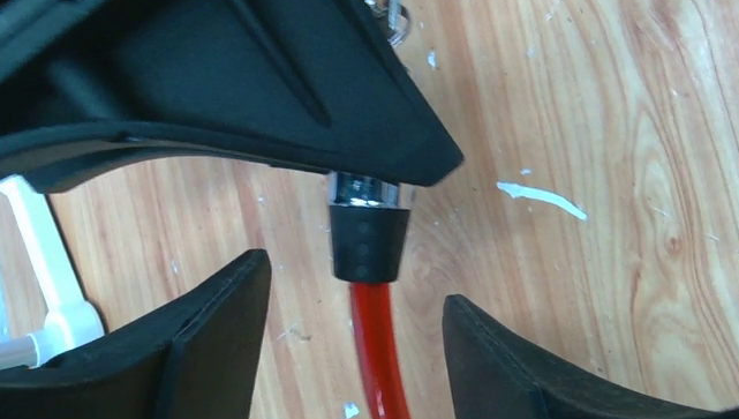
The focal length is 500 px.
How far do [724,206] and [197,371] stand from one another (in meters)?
0.153

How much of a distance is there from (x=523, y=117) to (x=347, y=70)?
0.087 metres

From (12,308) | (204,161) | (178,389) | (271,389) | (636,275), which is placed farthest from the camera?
(12,308)

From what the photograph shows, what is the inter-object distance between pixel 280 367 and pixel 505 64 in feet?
0.616

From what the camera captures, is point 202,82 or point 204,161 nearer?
point 202,82

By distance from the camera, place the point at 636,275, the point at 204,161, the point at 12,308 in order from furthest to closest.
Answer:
the point at 12,308
the point at 204,161
the point at 636,275

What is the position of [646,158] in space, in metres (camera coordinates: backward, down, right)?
(-0.162, -0.016, 0.088)

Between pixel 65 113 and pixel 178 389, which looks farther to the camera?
pixel 65 113

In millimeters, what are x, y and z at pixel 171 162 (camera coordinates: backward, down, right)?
(-322, -31, -130)

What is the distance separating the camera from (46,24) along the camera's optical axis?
0.097 m

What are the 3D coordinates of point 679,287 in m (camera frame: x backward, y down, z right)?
(-0.157, 0.025, 0.097)

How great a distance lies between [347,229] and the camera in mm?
134

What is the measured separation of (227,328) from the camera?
0.116 m

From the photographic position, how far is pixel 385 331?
0.141 metres

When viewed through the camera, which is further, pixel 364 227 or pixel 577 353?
pixel 577 353

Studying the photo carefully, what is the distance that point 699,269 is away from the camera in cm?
15.4

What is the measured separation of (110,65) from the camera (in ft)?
0.358

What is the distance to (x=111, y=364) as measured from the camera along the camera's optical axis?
0.074 m

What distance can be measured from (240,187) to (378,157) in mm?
173

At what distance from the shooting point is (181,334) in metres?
0.098

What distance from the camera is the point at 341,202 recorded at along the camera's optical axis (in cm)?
13.4

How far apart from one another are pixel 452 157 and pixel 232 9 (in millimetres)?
64

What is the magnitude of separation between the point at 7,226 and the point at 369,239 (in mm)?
540
